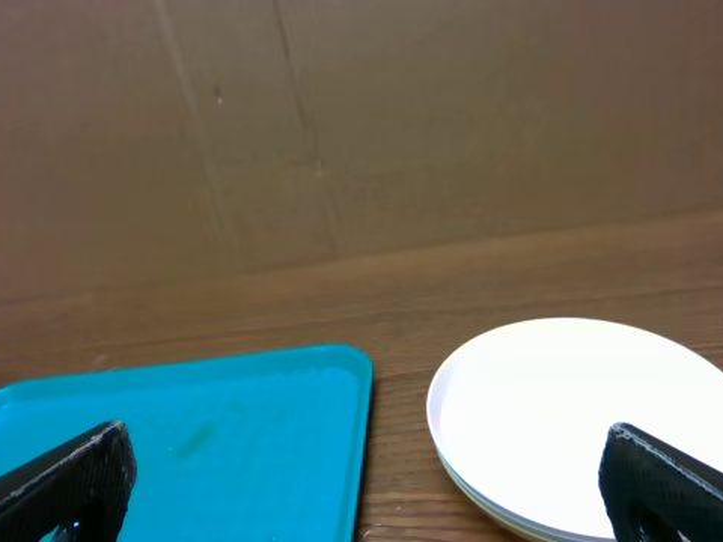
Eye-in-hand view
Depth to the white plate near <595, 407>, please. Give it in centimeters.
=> 32.4 cm
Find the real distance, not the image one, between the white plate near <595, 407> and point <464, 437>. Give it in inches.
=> 3.6 in
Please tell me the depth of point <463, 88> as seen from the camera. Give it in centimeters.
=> 53.6 cm
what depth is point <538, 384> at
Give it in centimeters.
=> 35.0 cm
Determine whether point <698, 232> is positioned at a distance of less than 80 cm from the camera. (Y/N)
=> Y
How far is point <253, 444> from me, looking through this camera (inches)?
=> 14.4 in
